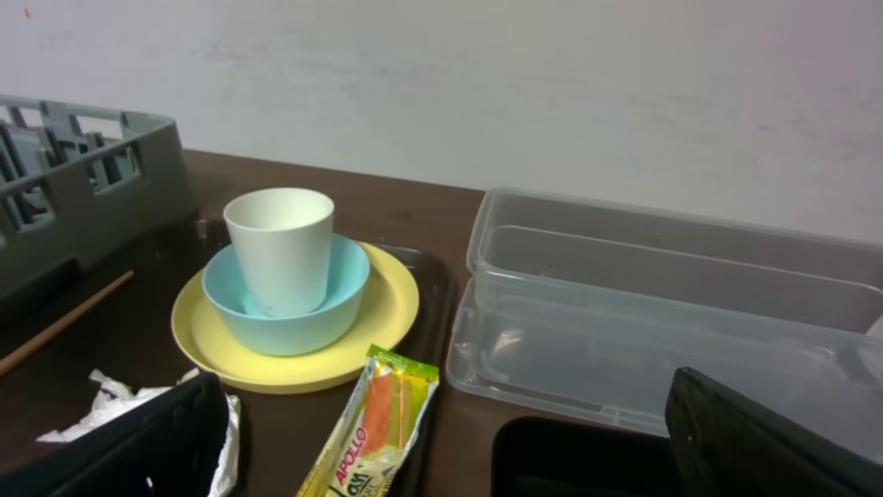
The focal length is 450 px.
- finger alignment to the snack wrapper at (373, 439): left by 3.7 cm, down by 13.3 cm
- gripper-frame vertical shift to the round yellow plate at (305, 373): down by 13.5 cm
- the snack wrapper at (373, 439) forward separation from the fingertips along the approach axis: 11.3 cm
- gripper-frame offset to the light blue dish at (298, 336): left by 9.4 cm, down by 10.7 cm, forward by 17.5 cm
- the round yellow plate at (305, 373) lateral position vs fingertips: left by 9.1 cm
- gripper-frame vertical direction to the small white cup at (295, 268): down
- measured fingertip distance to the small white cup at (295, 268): 22.9 cm
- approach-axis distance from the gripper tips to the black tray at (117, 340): 19.0 cm
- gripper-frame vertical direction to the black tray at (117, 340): down
